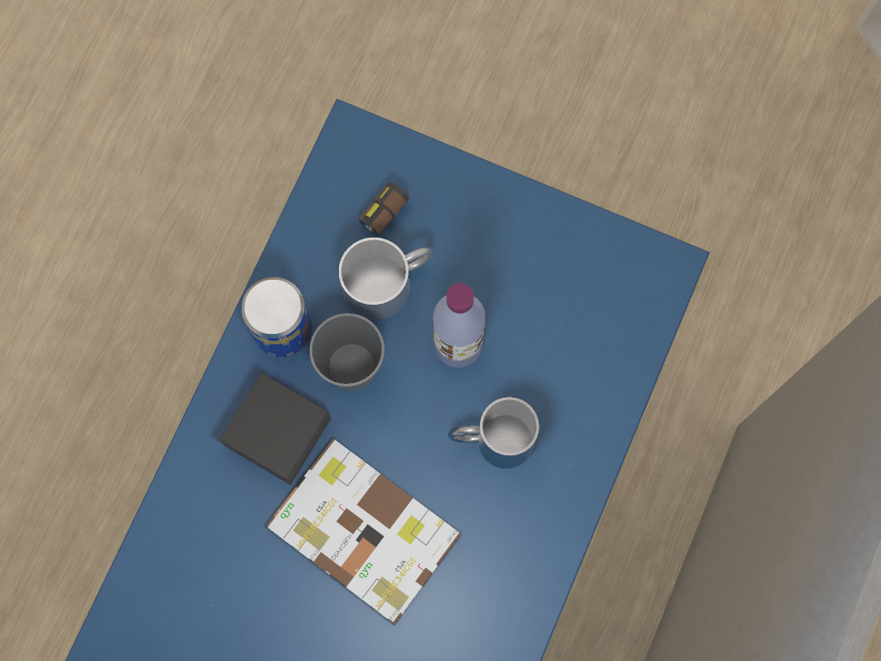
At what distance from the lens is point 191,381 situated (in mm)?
2750

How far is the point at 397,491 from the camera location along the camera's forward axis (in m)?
1.82

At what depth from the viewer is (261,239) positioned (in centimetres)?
281.1

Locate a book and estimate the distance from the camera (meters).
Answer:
(363,531), 1.811 meters

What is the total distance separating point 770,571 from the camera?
70.21 inches

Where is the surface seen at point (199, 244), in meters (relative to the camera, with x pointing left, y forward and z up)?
(0.445, 2.810, 0.160)

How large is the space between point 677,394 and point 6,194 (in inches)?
50.84

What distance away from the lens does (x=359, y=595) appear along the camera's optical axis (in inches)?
70.62

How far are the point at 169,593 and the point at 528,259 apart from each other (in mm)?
598

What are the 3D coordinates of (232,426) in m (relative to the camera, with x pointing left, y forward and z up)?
(0.247, 1.808, -0.114)

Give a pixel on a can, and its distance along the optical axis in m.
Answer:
[277, 317], 1.779 m

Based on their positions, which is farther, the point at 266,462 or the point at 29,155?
the point at 29,155

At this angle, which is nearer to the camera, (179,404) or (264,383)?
(264,383)

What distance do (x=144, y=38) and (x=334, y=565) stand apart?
145.2cm

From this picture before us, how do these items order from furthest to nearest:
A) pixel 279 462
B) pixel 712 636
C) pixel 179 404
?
pixel 179 404, pixel 712 636, pixel 279 462

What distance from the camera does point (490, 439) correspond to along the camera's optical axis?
1852 mm

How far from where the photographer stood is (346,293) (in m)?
1.83

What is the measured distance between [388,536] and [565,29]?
55.18 inches

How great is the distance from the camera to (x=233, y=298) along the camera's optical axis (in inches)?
109.66
